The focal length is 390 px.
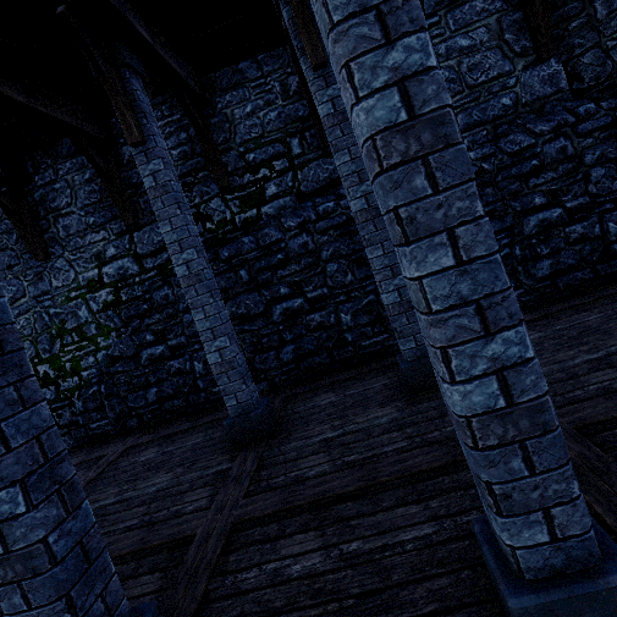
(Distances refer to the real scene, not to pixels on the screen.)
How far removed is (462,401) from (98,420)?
8655mm

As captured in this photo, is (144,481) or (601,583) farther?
(144,481)

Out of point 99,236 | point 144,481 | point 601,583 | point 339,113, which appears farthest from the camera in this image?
point 99,236

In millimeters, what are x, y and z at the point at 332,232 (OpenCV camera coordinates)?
(432, -1370, 6888)

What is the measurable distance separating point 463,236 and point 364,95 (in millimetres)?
688

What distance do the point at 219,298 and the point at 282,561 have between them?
10.6 feet

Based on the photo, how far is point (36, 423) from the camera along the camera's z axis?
212 centimetres

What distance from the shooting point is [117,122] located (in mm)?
7445

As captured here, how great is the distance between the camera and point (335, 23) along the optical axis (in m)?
1.49

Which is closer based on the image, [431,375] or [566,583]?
[566,583]

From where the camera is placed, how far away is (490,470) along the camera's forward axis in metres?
1.69

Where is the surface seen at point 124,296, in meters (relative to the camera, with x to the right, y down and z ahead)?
(-3.77, -0.28, 7.98)

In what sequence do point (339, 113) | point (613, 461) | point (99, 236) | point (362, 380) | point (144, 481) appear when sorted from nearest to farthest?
point (613, 461), point (339, 113), point (144, 481), point (362, 380), point (99, 236)

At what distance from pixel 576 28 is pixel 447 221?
25.0ft

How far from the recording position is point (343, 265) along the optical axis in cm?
690

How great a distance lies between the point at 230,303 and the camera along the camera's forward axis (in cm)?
734

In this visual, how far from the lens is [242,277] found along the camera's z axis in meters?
7.18

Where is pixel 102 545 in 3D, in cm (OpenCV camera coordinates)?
(-117, 134, 231)

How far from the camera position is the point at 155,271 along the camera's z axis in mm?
7828

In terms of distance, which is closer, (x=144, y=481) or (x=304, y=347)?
(x=144, y=481)

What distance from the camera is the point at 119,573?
3566 millimetres

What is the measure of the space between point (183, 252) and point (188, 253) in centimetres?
7

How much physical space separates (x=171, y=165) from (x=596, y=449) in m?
5.39
